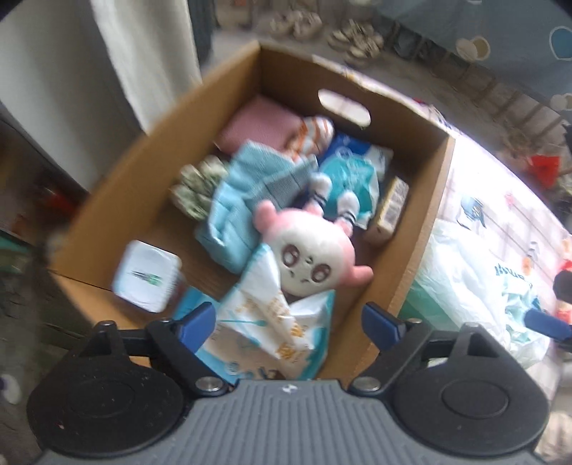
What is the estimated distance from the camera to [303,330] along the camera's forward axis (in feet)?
0.781

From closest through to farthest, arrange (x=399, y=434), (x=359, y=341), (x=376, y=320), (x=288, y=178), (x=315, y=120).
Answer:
(x=399, y=434), (x=376, y=320), (x=359, y=341), (x=288, y=178), (x=315, y=120)

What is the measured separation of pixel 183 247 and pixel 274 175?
143 mm

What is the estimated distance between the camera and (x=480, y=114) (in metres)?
1.035

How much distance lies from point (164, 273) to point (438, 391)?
252 mm

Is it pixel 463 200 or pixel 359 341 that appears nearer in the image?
pixel 359 341

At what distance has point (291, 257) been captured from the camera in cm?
24.7

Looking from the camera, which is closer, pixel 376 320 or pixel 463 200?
pixel 376 320

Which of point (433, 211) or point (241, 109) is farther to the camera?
point (241, 109)

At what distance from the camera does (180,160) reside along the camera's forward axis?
11.54 inches

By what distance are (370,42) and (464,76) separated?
0.559 m

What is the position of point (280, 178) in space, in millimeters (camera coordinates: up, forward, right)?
(65, 260, -9)

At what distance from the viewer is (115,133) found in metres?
0.613

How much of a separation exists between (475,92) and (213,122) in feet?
4.920

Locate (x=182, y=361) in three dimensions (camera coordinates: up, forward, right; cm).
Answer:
(-3.5, 7.0, -3.2)

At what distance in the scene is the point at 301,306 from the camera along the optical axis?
247 millimetres

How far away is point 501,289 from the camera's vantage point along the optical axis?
0.201 meters

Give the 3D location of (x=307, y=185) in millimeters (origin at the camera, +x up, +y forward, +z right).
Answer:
(63, 280, 19)

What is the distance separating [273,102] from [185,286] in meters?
0.288

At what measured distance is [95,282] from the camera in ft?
0.798

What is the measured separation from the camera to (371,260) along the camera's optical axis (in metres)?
0.309

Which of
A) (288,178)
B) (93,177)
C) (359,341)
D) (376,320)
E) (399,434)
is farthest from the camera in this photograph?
(93,177)

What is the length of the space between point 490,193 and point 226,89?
453 mm
